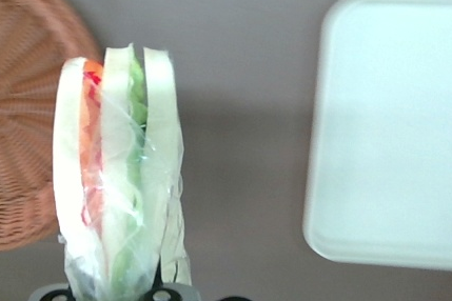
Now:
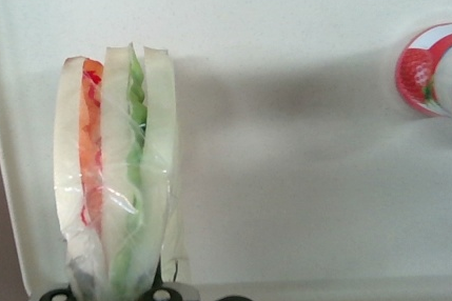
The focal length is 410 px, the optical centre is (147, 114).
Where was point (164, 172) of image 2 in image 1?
moved
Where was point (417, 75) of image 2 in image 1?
out of view
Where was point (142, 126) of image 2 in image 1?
moved
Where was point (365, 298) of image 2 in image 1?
out of view
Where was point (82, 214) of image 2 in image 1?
moved
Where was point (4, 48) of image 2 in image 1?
[329, 80]
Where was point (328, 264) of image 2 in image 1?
out of view
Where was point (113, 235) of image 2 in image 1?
moved
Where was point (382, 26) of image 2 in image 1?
out of view
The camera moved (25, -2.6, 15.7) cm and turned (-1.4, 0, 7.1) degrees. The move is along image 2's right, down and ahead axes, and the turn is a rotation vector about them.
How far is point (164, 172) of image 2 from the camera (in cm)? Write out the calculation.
Match in image 1: it moved, so can't triangulate
Depth ≈ 13.2 cm
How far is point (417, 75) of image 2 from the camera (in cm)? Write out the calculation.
Match in image 1: out of view, so can't triangulate
Depth ≈ 19.9 cm
